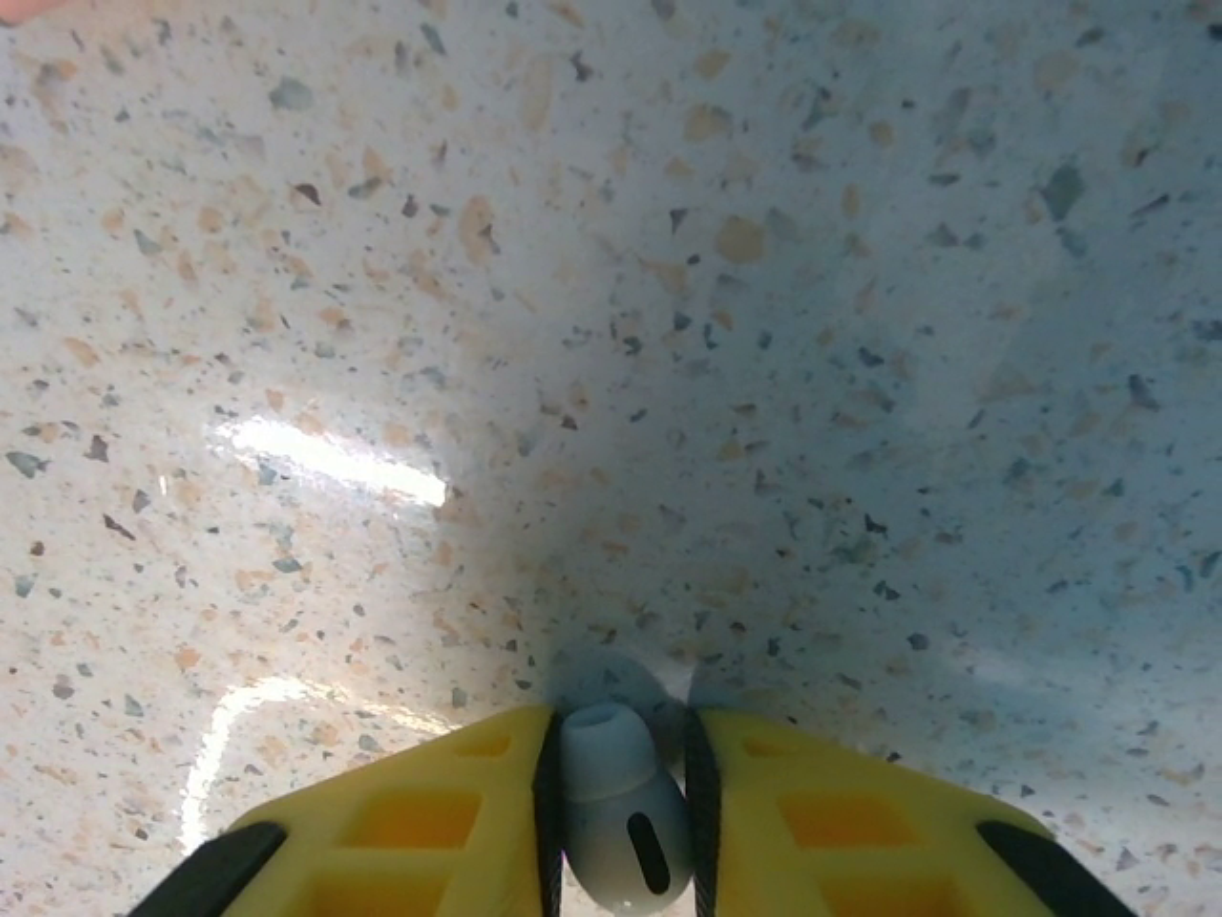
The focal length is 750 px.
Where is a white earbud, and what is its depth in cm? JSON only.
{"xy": [625, 810], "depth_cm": 8.0}
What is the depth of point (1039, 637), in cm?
8.1
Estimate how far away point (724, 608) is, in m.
0.08
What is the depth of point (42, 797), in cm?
10.9
